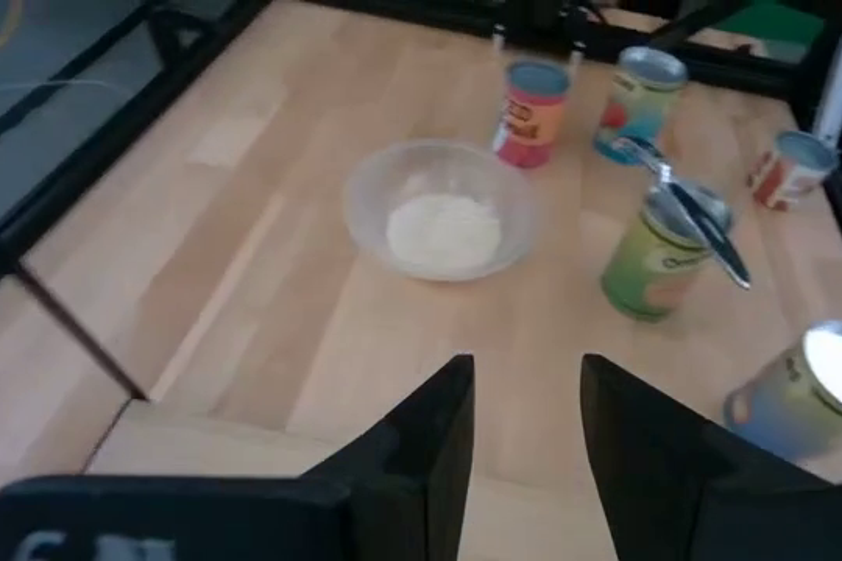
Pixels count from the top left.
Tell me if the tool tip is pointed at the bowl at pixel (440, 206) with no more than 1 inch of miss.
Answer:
no
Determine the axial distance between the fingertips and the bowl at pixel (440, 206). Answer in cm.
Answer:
The bowl at pixel (440, 206) is 35.8 centimeters ahead.
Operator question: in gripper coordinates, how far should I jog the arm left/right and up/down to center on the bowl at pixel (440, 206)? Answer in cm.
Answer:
It's 4.6 centimeters to the left and 3.3 centimeters down.
